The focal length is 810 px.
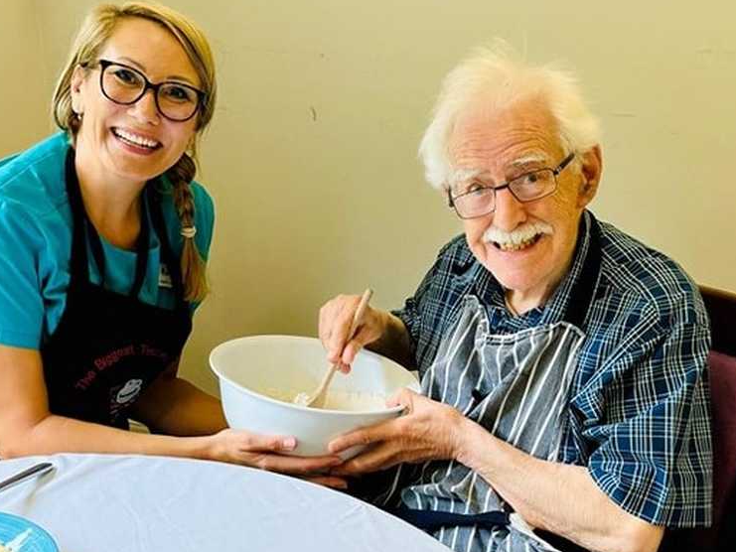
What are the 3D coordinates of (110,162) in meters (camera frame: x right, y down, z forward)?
(-0.41, -0.18, 1.27)

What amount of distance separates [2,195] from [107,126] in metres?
0.19

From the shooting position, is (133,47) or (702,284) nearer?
(133,47)

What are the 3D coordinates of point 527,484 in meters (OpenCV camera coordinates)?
(0.22, 0.28, 1.11)

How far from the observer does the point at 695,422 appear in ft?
3.51

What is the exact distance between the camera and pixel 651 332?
1079mm

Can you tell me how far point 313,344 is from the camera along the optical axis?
4.82 feet

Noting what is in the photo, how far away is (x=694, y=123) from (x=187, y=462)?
1228mm

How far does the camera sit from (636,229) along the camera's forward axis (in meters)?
1.78

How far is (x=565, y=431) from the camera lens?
1.16 m

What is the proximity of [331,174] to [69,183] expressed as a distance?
29.2 inches

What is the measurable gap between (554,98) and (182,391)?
90 centimetres

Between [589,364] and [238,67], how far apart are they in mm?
1136

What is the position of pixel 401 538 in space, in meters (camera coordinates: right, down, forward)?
(0.04, 0.30, 0.91)

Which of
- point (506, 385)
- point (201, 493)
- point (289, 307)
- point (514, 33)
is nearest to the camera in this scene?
point (201, 493)

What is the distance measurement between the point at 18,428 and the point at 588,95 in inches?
49.7

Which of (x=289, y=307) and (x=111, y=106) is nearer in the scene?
(x=111, y=106)

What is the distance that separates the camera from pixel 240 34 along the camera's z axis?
1.86 m

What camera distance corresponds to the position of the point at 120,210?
135cm

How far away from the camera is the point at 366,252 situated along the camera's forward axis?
6.36 ft

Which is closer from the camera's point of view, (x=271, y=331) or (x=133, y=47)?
(x=133, y=47)

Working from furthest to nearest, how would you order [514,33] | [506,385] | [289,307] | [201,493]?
[289,307]
[514,33]
[506,385]
[201,493]

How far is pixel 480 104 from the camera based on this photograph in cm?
116
